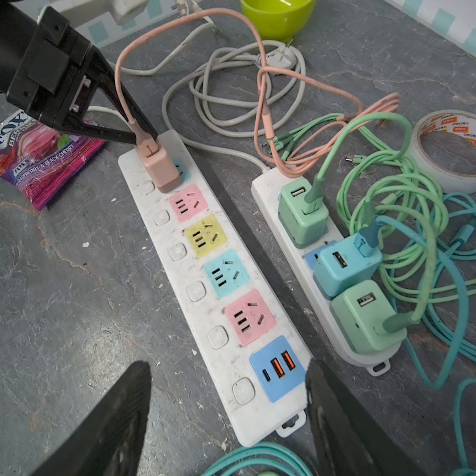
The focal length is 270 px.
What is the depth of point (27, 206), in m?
0.343
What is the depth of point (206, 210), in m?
0.277
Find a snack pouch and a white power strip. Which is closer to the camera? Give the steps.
Snack pouch: at (35, 157), depth ≈ 33.2 cm
White power strip: at (252, 348), depth ≈ 21.9 cm
Comparison: 21.9 < 33.2
Closer: white power strip
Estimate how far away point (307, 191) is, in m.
0.220
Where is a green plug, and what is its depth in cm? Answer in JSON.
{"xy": [302, 210], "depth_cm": 21.0}
